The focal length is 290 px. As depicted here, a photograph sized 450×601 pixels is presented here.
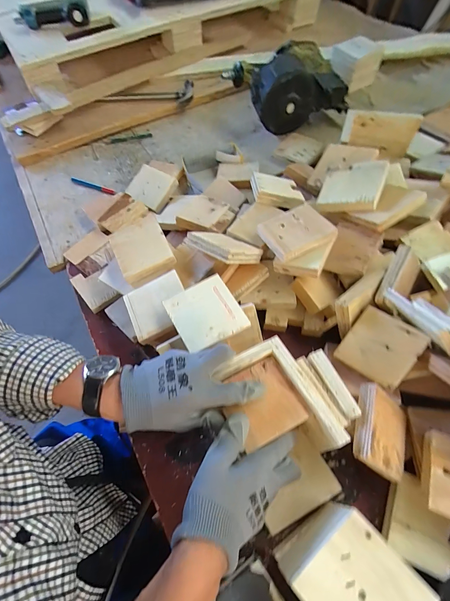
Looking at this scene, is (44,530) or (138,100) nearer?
(44,530)

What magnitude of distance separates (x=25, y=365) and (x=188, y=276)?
0.834 ft

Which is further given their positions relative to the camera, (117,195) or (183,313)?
(117,195)

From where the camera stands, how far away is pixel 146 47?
918 millimetres

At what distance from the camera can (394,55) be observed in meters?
0.920

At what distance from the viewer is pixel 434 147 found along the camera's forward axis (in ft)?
2.365

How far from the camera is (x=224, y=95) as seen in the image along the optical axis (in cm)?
89.0

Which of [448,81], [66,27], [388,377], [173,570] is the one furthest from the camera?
[448,81]

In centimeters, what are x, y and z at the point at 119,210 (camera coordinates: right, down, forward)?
(-21.4, -16.9, 59.4)

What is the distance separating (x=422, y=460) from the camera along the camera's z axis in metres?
0.334

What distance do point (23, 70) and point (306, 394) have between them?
980 mm

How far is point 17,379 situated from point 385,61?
3.820 ft

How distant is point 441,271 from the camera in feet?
1.508

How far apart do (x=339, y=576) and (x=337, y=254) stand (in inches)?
15.74

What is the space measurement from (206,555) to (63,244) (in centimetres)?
57.5

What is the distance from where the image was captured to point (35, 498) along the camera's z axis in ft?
0.776

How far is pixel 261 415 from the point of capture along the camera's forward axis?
0.324 metres

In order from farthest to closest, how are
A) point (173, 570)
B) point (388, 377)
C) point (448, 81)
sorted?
1. point (448, 81)
2. point (388, 377)
3. point (173, 570)

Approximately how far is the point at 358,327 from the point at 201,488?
29.2 cm

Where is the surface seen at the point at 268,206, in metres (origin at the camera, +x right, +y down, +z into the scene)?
(0.072, -0.153, 0.534)

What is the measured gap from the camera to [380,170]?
51.5 cm

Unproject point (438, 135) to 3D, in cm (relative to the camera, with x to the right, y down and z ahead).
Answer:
(46.2, -34.6, 72.5)

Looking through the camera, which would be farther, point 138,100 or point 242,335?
point 138,100
